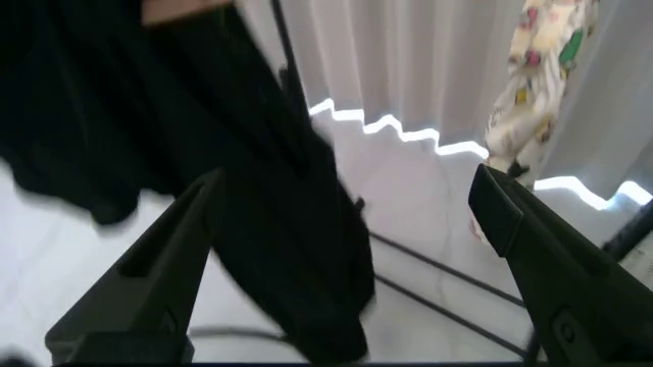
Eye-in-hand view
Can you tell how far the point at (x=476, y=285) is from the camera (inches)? 42.8 inches.
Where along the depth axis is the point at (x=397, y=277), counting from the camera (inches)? 45.5 inches.
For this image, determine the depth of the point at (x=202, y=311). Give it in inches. 47.4 inches.
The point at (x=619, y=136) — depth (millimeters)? 1040 millimeters.
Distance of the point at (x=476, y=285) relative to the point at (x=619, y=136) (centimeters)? 66.5 centimeters.
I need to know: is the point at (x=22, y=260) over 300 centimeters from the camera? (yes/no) No.
